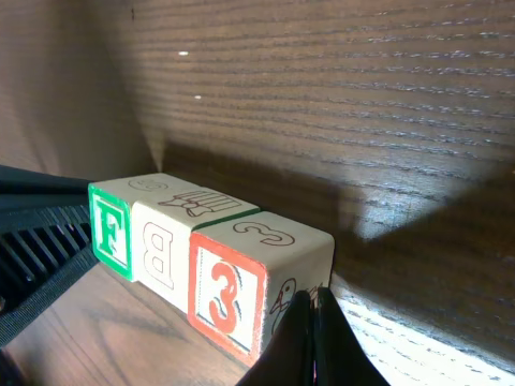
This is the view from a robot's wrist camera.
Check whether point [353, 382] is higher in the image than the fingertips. No.
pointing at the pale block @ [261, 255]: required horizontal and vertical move The move is 0.4 inches to the left and 0.8 inches up.
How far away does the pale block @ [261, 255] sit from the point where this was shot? I'd estimate 3.4 inches.
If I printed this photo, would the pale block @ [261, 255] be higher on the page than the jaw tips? Yes.
